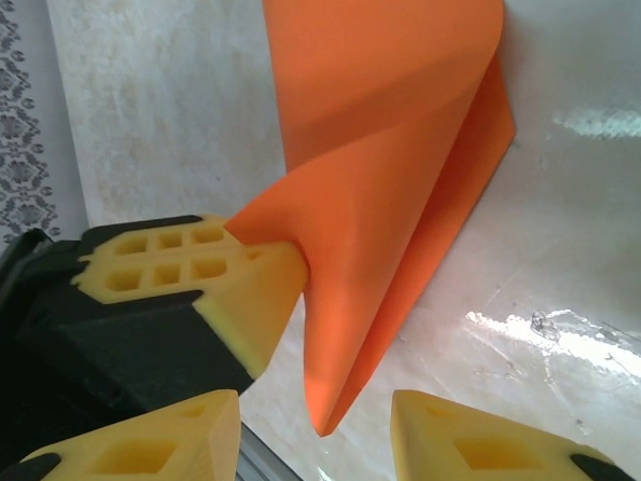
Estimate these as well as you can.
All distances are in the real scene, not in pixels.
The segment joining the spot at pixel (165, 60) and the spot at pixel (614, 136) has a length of 269 mm.
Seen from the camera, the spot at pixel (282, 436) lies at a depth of 255 mm.
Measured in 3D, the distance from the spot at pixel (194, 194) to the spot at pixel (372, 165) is 205 mm.
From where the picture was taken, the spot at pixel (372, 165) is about 107 mm away.
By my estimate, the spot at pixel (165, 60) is 282 mm from the camera.
